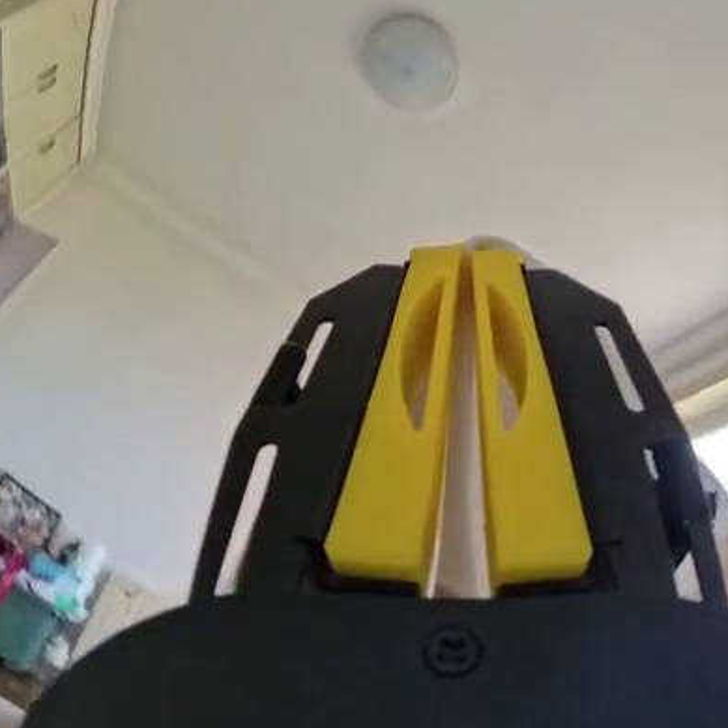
distance camera pixel column 100, row 266
I need it in feet. No need to be exact. Answer: 8 feet
How far from the camera would you say pixel column 575, row 146 is? I need it in feet. No need to be exact. Answer: 5 feet
What is the distance between the camera and pixel column 655, row 266? I need it in feet. No need to be exact. Answer: 6 feet
Measure how far pixel column 669, row 345 and pixel column 100, row 266 are from each other. I need it in feet. No need to be exact. Answer: 9 feet
Pixel column 687, row 262 — depth? I need it in feet. No need to be exact. Answer: 6 feet
For this image, is pixel column 648, row 120 less than 2.5 feet away from the camera? Reply YES or NO. Answer: NO
Judging from the image, how far is pixel column 575, row 146 from pixel column 524, row 2? I need it in feet. No need to be exact. Answer: 2 feet
From the camera's point of view, is pixel column 524, row 2 more than 2.5 feet away? Reply YES or NO. Answer: YES
